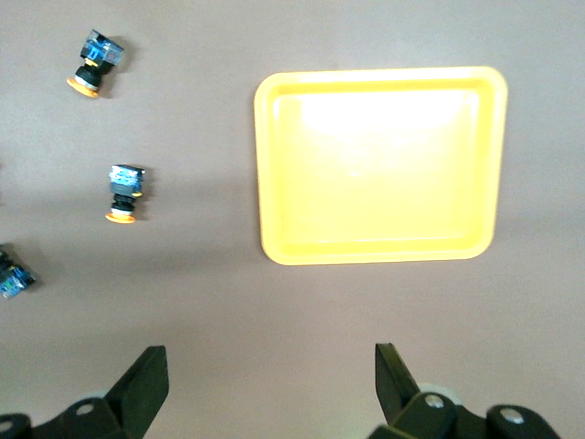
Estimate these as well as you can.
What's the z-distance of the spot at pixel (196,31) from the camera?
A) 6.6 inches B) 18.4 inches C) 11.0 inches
B) 18.4 inches
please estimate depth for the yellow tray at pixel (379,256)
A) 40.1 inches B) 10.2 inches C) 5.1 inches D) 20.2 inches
D) 20.2 inches
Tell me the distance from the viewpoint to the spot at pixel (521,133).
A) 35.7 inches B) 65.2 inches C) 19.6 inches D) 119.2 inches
C) 19.6 inches
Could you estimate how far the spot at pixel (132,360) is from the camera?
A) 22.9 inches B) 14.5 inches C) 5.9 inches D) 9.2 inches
A) 22.9 inches
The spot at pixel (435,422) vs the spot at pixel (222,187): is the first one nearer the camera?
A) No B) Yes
B) Yes
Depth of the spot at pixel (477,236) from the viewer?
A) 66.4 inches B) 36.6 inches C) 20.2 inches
C) 20.2 inches
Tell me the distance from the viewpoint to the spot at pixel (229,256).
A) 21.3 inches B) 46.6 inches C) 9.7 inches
A) 21.3 inches
